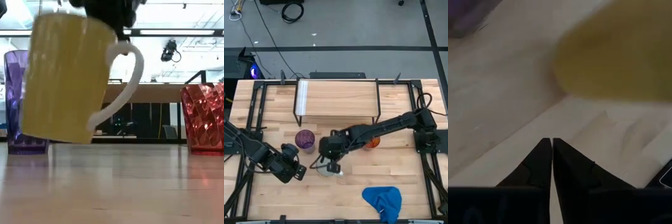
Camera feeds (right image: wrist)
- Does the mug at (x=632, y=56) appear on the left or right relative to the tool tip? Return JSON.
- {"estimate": "right"}
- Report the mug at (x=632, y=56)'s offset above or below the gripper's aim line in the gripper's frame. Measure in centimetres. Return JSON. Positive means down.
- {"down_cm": -4.6}
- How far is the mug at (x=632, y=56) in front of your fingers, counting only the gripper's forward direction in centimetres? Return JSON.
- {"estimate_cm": 3.6}
